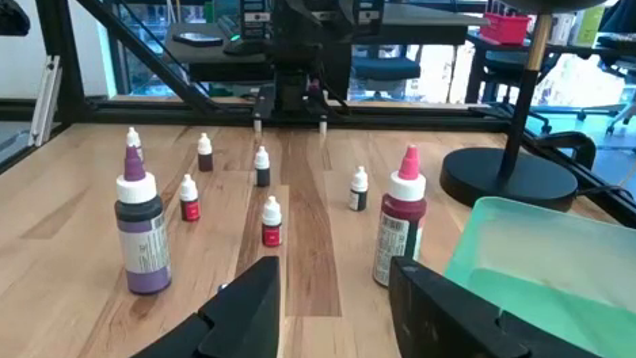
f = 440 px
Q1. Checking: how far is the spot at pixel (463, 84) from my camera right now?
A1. 3519 mm

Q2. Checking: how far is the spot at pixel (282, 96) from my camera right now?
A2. 721 mm

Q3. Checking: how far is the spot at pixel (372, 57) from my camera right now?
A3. 3408 mm

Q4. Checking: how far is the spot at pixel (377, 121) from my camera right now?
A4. 744 mm

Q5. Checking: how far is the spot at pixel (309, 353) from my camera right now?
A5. 299 mm

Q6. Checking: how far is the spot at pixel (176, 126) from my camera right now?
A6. 711 mm

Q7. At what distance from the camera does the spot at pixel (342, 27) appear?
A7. 524 mm

